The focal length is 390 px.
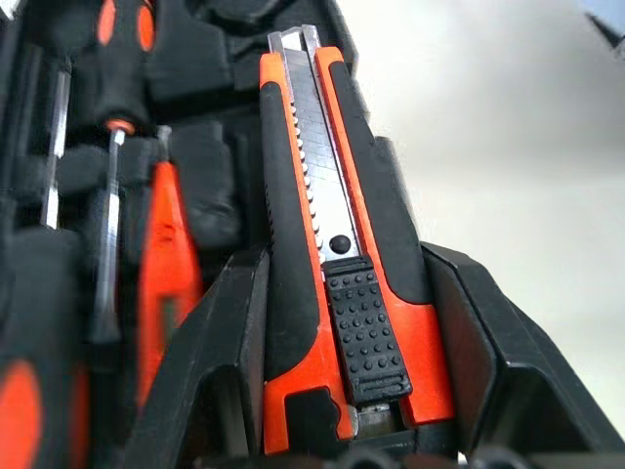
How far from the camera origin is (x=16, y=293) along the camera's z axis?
0.379 feet

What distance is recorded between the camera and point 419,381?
7.7 cm

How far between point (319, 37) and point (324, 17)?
0.01 m

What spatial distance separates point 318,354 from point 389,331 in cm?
1.6

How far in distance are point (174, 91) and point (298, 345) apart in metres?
0.12

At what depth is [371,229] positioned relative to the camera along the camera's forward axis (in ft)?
0.32

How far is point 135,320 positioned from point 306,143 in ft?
0.25

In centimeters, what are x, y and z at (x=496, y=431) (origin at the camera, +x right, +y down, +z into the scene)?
(3.2, 3.4, 6.6)

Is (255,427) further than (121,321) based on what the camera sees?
No

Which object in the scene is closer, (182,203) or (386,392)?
(386,392)

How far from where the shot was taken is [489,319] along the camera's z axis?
67mm

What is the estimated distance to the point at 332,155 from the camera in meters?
0.12

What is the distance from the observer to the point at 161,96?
6.19 inches

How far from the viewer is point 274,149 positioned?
0.12 meters

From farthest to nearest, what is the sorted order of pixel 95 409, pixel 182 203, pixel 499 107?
pixel 499 107 > pixel 182 203 > pixel 95 409

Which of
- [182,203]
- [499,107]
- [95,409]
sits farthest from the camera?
[499,107]

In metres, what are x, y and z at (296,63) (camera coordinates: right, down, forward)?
(-0.005, -0.065, 0.144)

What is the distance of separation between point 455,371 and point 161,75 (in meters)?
0.15

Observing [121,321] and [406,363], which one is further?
[121,321]

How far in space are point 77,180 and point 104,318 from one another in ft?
0.18

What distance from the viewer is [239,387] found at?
0.206 feet

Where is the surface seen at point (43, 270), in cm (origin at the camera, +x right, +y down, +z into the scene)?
(-8.3, 1.0, 11.8)

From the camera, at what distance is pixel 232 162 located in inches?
5.42
